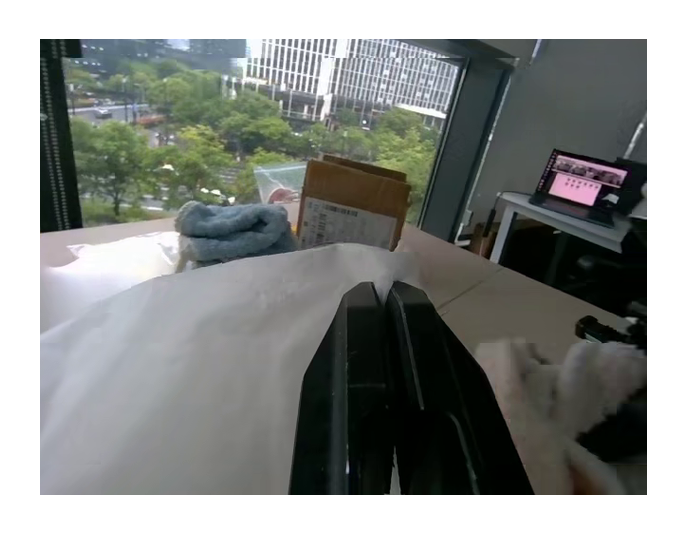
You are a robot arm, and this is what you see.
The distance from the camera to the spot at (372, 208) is 15.6 in.
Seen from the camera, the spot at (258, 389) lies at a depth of 3.5 in.
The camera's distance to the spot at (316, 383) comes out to 2.5 in.
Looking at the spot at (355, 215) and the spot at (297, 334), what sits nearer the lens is the spot at (297, 334).
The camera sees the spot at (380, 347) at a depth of 2.7 in.
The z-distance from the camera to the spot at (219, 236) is 15.4 in.
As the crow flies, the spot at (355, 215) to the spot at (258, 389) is 12.7 in.
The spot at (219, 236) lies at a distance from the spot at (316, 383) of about 14.0 in.
